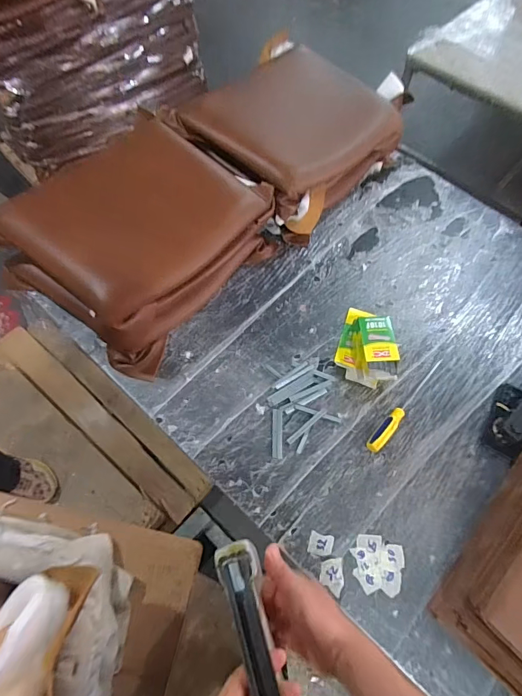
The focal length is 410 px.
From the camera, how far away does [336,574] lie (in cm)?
77.0

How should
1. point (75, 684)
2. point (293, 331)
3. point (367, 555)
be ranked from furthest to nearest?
point (293, 331) > point (367, 555) > point (75, 684)

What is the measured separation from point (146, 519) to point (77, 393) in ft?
1.837

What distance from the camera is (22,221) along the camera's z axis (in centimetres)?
87.7

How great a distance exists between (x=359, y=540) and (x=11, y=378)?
135.5cm

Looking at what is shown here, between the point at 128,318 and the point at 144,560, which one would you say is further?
the point at 128,318

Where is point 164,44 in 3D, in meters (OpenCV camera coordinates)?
(-0.451, -1.416, 1.936)

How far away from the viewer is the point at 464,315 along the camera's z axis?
3.321 feet

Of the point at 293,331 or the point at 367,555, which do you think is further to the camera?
the point at 293,331

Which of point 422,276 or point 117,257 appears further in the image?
point 422,276

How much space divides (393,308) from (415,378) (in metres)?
0.183

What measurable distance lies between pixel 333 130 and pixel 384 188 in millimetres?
216

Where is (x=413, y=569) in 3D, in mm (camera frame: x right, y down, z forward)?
(288, 417, 780)

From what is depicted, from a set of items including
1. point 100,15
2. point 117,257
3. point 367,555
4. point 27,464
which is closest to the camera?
point 367,555

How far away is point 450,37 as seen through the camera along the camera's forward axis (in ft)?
5.643

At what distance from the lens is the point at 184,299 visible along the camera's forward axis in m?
0.934

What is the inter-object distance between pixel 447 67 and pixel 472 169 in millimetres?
522

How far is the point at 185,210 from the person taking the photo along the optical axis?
0.917 meters

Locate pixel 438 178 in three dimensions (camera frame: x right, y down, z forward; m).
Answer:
(0.508, -0.488, 1.191)

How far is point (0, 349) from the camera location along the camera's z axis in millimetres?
1649

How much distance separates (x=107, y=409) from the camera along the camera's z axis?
1551mm

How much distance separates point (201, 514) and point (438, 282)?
103.2 cm

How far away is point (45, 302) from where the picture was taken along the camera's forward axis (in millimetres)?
1001
